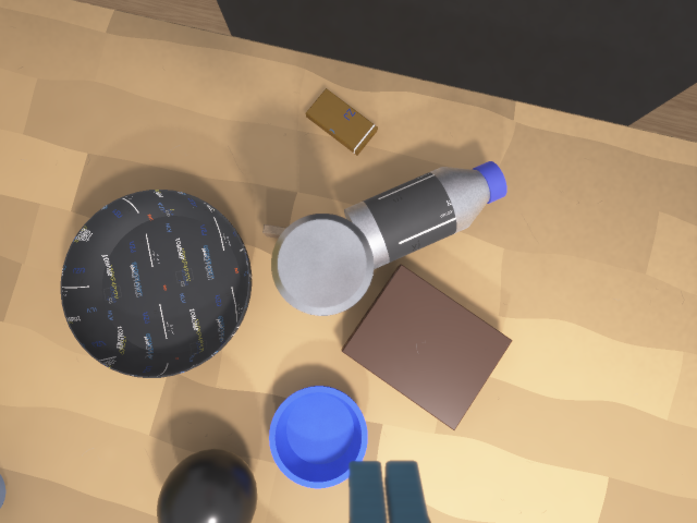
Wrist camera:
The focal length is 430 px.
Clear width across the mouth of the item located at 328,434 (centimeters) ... 6.4
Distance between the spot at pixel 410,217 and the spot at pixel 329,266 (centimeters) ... 10.8
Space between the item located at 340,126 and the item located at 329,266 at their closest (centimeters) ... 7.9
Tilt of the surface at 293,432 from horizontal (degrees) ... 0
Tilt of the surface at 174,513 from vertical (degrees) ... 66
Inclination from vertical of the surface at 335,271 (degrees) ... 90
